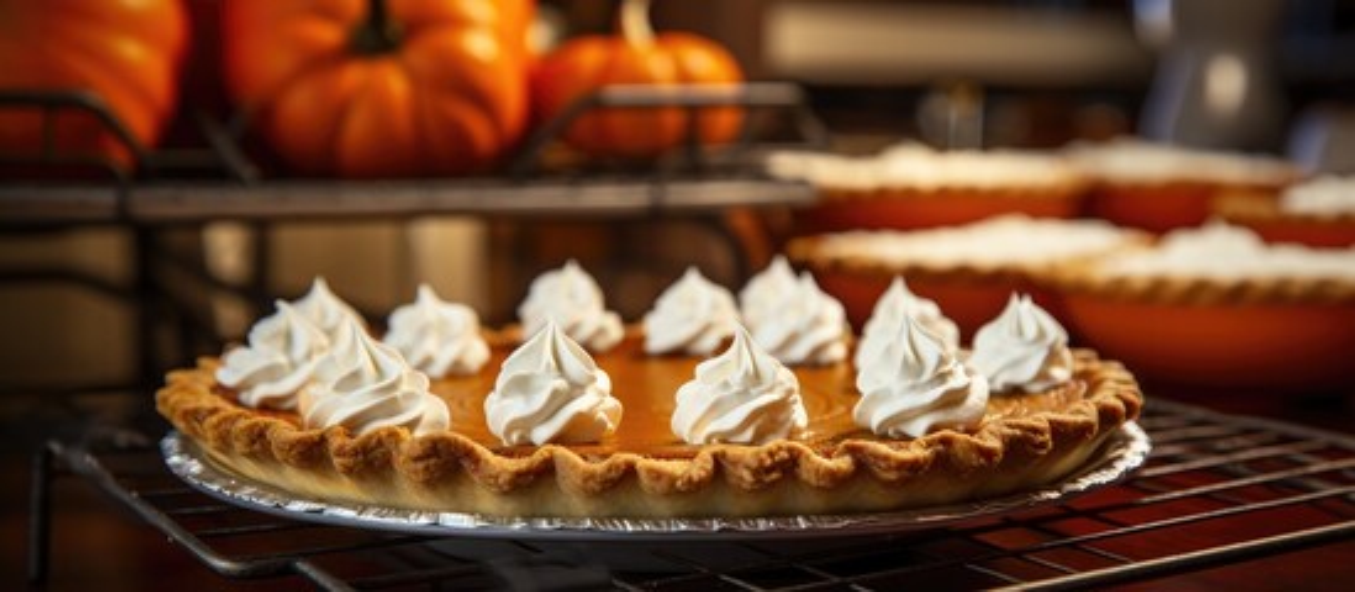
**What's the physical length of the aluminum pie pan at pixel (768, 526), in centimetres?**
25.1 cm.

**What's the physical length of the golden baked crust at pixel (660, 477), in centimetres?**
23.0 cm.

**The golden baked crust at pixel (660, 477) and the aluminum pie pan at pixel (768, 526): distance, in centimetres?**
2.9 cm.

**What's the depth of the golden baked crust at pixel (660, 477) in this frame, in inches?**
26.6 in.

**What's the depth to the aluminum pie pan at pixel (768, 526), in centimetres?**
67.2 cm.

